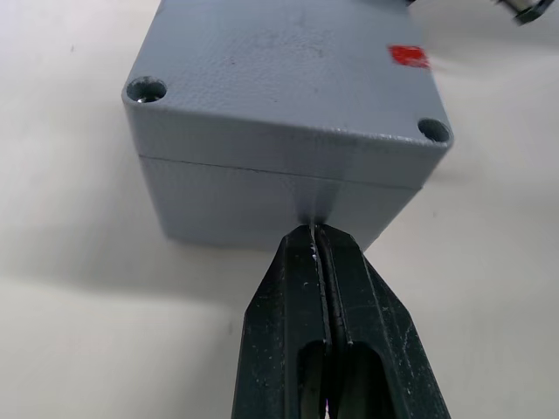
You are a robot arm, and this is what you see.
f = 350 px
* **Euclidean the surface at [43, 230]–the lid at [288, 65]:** 0.095 m.
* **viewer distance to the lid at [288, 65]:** 0.078 m.
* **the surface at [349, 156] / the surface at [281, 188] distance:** 0.019 m.
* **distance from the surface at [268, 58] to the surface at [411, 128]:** 0.036 m.
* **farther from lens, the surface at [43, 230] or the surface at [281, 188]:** The surface at [43, 230].
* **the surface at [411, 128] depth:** 0.072 m.
